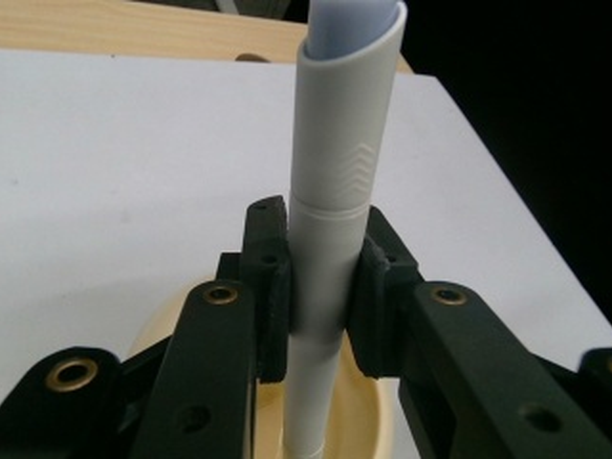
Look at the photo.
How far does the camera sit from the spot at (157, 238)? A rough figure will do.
25 centimetres

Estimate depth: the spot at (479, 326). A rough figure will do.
7 centimetres

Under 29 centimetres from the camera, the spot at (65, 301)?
yes

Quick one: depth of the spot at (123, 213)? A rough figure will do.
25 centimetres

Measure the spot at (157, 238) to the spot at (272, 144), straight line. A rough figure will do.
13 centimetres

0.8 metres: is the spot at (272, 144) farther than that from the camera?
no

